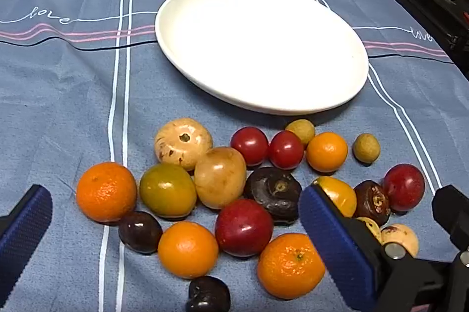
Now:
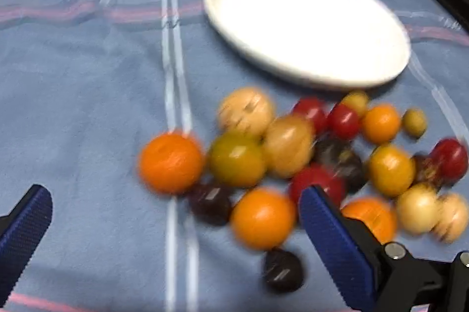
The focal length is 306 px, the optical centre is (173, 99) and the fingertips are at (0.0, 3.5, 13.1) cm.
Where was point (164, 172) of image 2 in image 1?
[97, 201]
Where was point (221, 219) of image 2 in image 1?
[148, 248]
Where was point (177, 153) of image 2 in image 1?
[110, 182]
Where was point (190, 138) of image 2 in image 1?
[128, 166]
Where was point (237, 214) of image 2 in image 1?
[161, 244]
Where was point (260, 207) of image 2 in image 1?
[184, 239]
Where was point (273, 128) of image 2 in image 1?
[205, 159]
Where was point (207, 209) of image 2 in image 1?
[136, 238]
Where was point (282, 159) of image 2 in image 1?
[211, 192]
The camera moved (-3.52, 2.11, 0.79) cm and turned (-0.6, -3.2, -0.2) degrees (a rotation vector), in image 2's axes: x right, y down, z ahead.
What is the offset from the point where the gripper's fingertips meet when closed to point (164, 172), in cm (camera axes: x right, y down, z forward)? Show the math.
Same point in image 1: (97, 201)
Lens distortion: too large to triangulate
Depth by eye: about 18.8 cm
Right of the camera = (x - centre x) * depth / focal length = (164 - 173) * 18.8 / 306 = -0.6 cm
Down from the camera = (y - centre y) * depth / focal length = (172 - 99) * 18.8 / 306 = 4.5 cm
From the fingertips = (right, down, depth) - fingertips = (-0.6, 4.5, 18.8) - (0.0, 3.5, 13.1) = (-0.6, 1.0, 5.7) cm
Would the fingertips close on that exact spot? no
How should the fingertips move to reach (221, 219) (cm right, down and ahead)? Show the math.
Same point in image 1: (148, 248)
Lens distortion: too large to triangulate
Depth by eye: about 17.7 cm
Right of the camera: about 2.9 cm
Down from the camera: about 7.4 cm
From the fingertips = (right, down, depth) - fingertips = (2.9, 7.4, 17.7) - (0.0, 3.5, 13.1) = (2.9, 3.9, 4.6) cm
Would the fingertips close on that exact spot? no
